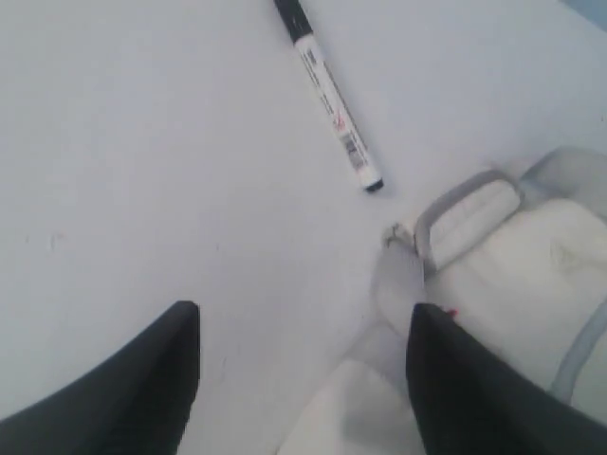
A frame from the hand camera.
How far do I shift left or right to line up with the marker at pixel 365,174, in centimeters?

4.1 centimeters right

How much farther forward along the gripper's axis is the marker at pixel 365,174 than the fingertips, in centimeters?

20.0 centimeters

